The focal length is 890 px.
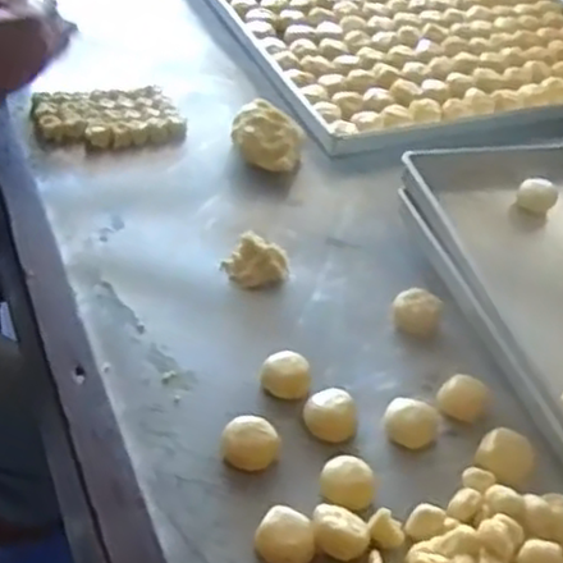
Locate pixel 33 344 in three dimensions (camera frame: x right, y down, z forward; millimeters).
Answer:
(-198, 50, 703)

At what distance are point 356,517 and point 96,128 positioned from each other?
486 millimetres

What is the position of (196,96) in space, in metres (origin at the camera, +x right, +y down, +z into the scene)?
(-0.095, -0.206, 0.977)

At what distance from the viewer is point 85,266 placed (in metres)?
0.758

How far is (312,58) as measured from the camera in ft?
3.430

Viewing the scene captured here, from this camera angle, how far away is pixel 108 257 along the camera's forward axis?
0.778 m

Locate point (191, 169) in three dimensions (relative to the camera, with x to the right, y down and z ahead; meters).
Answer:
(-0.091, -0.113, 0.887)

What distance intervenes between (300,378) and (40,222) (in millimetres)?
273

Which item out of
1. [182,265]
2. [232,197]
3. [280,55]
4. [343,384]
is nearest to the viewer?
[343,384]

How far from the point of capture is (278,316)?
76.0cm

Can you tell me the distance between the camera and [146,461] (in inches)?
24.47

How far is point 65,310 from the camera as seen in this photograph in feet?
2.334

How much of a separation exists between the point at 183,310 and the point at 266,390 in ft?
0.378

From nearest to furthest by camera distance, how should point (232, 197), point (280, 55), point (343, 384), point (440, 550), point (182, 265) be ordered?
point (440, 550) → point (343, 384) → point (182, 265) → point (232, 197) → point (280, 55)

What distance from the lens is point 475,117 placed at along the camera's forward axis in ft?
3.294

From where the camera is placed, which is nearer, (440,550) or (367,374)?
(440,550)

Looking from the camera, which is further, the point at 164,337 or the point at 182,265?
the point at 182,265

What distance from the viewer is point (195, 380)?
0.689 m

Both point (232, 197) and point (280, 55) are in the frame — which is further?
point (280, 55)

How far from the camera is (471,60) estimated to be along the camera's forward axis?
1.093 meters

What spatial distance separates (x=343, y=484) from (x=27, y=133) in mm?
488

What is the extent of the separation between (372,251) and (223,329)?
182 mm

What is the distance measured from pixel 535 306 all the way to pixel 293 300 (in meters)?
0.207
